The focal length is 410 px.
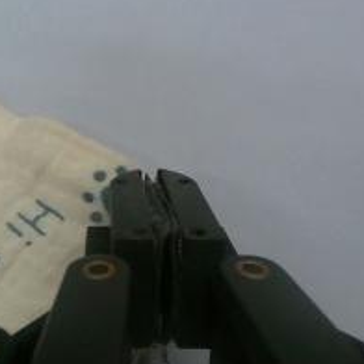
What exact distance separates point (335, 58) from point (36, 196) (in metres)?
0.114

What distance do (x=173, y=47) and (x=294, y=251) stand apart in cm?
8.2

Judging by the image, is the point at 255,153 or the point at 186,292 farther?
the point at 255,153

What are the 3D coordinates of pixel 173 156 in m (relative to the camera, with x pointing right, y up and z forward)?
(-0.003, 0.008, 0.127)

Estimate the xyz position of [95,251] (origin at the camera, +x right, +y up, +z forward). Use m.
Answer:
(-0.018, -0.014, 0.081)

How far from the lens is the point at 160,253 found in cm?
8.2

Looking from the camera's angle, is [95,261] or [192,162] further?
[192,162]

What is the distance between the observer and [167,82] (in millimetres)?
140

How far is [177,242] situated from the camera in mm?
80

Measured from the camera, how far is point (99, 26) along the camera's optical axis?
0.491ft

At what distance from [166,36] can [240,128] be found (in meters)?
0.047

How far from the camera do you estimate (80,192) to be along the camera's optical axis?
0.319ft

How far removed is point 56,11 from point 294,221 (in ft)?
0.380

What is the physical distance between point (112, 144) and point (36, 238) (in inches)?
1.80

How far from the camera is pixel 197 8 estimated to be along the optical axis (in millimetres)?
157

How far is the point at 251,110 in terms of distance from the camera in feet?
0.451

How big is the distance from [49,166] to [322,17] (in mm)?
117

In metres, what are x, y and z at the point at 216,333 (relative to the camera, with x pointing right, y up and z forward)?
(0.006, -0.027, 0.075)

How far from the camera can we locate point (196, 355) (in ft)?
0.281

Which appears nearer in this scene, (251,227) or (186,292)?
(186,292)

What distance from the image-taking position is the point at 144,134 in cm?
12.9
